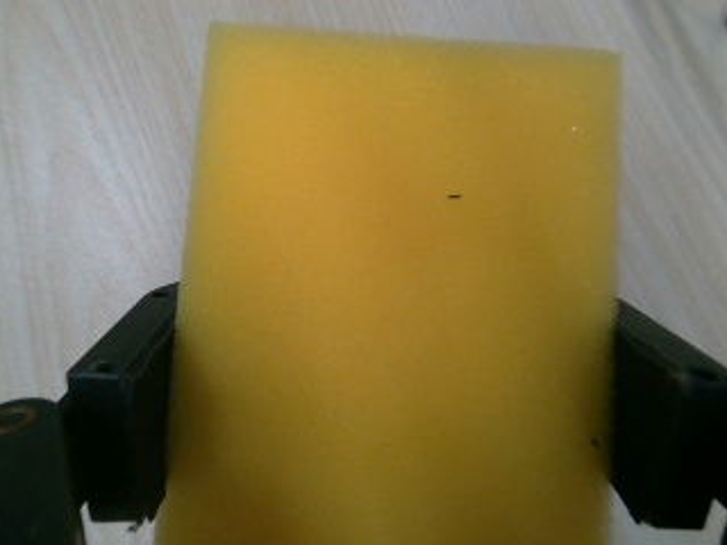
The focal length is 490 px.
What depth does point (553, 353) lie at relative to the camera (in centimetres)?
7.8

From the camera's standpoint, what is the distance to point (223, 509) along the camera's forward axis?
73 mm

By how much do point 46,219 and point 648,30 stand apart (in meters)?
0.159

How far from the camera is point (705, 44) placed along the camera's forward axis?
0.131 meters

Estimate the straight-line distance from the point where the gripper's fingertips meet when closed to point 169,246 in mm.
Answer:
50

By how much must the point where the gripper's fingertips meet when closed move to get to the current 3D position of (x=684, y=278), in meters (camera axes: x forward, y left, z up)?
(0.010, -0.076, 0.007)

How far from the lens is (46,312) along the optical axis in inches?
4.45

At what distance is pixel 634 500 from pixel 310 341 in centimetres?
5.4

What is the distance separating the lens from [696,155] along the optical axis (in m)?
0.127

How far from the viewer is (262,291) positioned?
7.4 centimetres

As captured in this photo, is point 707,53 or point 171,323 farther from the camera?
point 707,53

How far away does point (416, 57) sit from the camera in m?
0.076

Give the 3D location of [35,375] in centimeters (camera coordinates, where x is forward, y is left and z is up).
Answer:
(11.1, 7.8, -2.5)

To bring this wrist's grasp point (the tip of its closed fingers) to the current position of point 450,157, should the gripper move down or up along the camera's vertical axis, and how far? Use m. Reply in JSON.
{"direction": "up", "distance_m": 0.026}

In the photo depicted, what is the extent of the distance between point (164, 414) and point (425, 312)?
43 mm

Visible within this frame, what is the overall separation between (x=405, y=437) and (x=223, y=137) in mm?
53

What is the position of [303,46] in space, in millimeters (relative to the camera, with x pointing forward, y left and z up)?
(75, 9, 35)

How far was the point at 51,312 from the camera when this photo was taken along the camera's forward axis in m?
0.113

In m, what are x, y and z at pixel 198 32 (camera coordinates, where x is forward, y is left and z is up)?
(0.124, 0.043, 0.062)

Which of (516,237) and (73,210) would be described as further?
(73,210)

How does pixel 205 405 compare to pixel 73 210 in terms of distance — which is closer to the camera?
pixel 205 405

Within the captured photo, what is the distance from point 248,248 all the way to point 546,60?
0.177ft

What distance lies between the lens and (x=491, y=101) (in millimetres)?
77

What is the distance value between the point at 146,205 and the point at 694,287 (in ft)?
0.437

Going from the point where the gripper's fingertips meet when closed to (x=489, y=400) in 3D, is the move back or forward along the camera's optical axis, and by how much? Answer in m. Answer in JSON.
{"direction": "back", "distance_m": 0.036}
